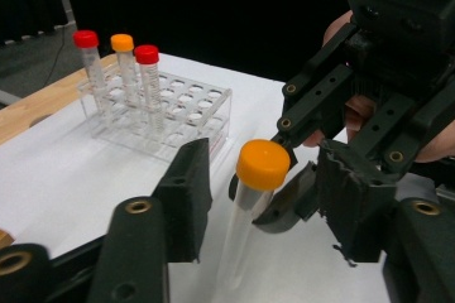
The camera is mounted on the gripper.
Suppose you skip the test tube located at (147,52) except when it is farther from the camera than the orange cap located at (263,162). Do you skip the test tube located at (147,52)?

No.

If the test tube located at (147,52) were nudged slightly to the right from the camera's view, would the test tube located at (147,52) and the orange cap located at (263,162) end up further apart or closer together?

Closer together.

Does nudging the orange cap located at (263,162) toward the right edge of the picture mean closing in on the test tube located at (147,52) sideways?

No.

